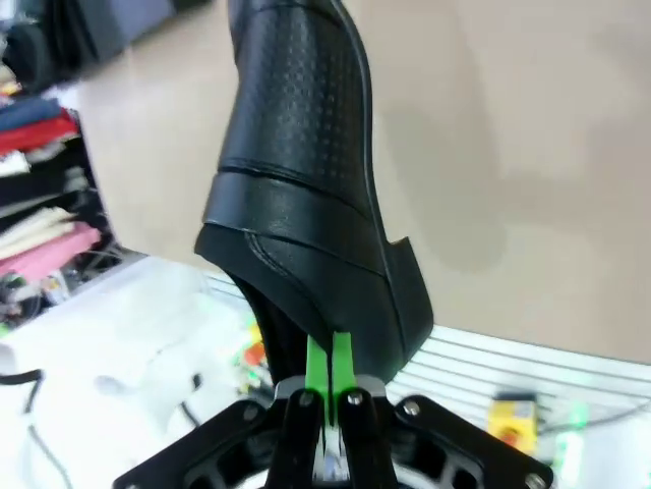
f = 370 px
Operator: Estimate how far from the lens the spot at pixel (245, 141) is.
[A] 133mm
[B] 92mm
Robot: [A] 133mm
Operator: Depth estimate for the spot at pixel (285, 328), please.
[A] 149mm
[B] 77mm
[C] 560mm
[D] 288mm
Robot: [A] 149mm
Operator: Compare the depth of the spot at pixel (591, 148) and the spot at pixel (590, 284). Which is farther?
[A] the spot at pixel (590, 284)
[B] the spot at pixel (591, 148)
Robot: [A] the spot at pixel (590, 284)
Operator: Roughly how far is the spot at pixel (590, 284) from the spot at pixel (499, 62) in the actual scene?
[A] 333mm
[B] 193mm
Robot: [B] 193mm
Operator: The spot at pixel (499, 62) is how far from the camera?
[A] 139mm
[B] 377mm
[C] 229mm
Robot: [C] 229mm
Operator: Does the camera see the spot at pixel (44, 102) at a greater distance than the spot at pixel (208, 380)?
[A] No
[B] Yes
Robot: [B] Yes
